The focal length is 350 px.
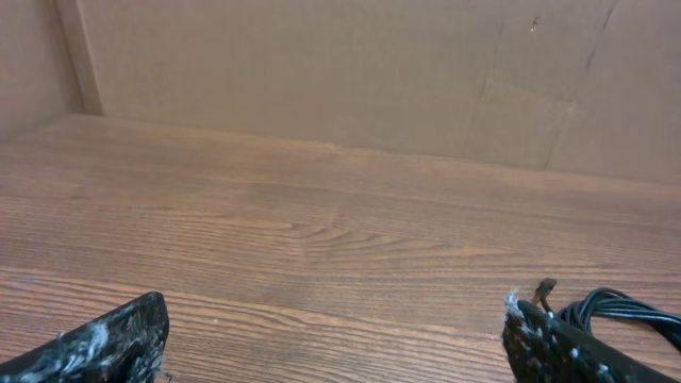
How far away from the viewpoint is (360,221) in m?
0.424

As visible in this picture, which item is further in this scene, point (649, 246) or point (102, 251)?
point (649, 246)

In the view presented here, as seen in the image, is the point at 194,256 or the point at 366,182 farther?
the point at 366,182

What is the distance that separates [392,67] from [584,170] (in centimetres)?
39.0

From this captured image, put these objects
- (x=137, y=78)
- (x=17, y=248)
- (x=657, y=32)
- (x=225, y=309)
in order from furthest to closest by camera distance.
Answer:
(x=137, y=78) → (x=657, y=32) → (x=17, y=248) → (x=225, y=309)

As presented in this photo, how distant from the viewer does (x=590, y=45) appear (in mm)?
514

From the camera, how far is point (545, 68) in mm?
536

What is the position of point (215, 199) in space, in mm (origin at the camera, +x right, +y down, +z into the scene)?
(-161, 9, 440)

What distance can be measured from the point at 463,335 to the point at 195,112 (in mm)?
569

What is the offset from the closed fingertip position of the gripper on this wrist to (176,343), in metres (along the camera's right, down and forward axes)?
(-0.127, 0.082, 0.169)

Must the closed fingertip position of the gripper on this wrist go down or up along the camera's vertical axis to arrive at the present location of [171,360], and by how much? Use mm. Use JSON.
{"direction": "down", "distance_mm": 90}

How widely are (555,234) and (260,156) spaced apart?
43.4 centimetres

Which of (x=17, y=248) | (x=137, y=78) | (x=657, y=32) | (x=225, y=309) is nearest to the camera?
(x=225, y=309)

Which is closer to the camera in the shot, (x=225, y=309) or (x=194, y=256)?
(x=225, y=309)

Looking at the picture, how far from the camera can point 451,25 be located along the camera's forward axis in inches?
20.47

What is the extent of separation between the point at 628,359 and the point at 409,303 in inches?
10.42

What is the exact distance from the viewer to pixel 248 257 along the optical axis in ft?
1.155

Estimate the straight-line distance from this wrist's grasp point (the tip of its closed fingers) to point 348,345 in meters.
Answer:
0.201

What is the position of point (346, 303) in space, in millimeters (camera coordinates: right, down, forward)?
(4, 101, 312)

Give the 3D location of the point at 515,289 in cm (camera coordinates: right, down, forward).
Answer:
(17.4, 9.8, 34.4)

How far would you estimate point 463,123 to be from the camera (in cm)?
59.0

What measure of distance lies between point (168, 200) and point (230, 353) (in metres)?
0.241

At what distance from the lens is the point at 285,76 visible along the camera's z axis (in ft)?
1.909

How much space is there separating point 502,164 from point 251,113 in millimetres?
456

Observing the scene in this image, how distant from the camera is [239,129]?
636mm

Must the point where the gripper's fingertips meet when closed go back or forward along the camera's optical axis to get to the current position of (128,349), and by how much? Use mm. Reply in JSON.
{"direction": "back", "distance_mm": 17}

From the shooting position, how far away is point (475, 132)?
1.953 feet
